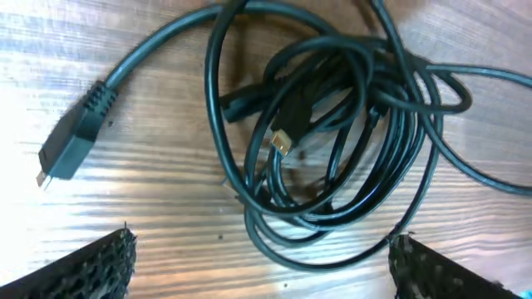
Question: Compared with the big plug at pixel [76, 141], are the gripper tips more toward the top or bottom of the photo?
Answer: Bottom

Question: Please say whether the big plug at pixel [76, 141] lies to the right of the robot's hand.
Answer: No

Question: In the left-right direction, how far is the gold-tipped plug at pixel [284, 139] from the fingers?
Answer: 0.8 centimetres right

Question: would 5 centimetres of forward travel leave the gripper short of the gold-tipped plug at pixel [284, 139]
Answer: No

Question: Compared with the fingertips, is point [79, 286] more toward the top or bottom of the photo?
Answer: Bottom

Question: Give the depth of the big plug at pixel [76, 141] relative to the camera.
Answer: 10.3 centimetres

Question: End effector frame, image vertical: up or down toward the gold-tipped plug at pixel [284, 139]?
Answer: Up

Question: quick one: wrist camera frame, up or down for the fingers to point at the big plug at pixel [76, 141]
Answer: Up

